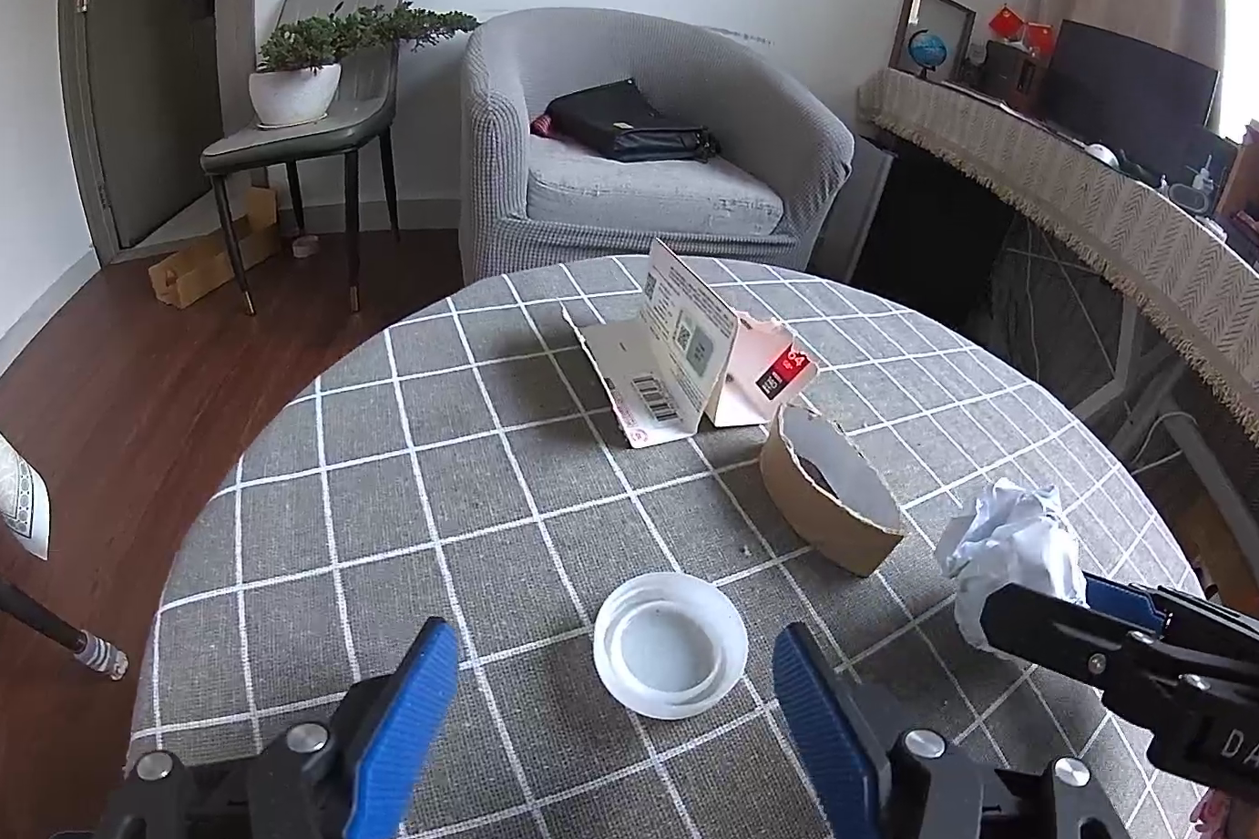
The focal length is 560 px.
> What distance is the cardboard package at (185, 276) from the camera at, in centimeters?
About 108.8 centimeters.
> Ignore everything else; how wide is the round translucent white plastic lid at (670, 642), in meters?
Looks like 0.042 meters.
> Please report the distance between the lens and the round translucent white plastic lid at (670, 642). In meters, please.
I'd estimate 0.146 meters.
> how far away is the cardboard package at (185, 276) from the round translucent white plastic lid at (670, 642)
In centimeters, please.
Estimated: 160.1 centimeters.
